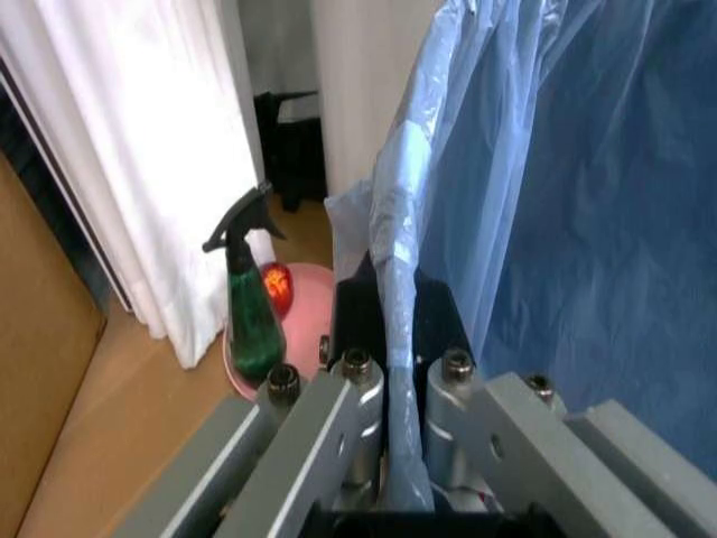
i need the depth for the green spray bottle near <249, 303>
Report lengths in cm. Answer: 45.7cm
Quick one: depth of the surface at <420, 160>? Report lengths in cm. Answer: 10.3cm
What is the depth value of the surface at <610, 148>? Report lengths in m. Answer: 0.185m
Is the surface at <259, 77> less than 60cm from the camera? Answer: No
